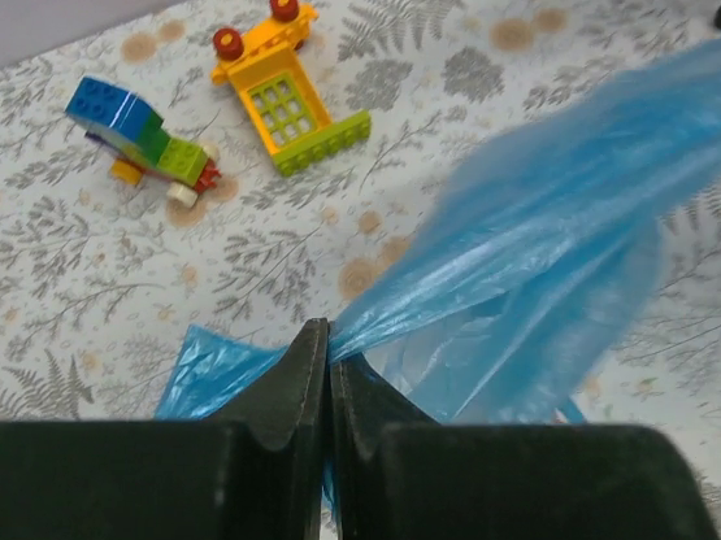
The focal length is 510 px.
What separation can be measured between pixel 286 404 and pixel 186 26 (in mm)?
564

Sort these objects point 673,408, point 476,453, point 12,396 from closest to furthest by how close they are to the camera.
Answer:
point 476,453 → point 673,408 → point 12,396

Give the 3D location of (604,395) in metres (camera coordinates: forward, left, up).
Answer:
(0.408, -0.192, -0.099)

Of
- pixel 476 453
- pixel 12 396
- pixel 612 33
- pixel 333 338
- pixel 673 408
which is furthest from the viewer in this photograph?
pixel 612 33

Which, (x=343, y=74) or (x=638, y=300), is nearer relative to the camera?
(x=638, y=300)

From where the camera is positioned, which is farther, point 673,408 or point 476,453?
point 673,408

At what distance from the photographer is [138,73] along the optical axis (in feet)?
1.724

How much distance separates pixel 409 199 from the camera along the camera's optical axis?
0.465m

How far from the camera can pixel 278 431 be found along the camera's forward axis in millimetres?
71

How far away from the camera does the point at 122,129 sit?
0.367 m

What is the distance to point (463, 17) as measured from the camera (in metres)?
0.517

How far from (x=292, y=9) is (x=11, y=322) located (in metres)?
0.392

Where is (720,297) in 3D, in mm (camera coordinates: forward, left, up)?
(424, -291, -23)

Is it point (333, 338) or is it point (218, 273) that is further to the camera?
point (218, 273)

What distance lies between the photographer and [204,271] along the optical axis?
1.503 ft

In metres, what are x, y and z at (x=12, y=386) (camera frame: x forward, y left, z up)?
(0.440, 0.315, -0.105)

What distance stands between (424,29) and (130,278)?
0.378m

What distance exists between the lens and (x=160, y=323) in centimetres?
44.7

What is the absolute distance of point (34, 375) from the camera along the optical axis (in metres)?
0.441

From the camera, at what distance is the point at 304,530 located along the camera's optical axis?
0.063m

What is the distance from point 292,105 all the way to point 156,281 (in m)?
0.214

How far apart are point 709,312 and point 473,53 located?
310mm

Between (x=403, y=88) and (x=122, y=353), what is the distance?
36.1 cm
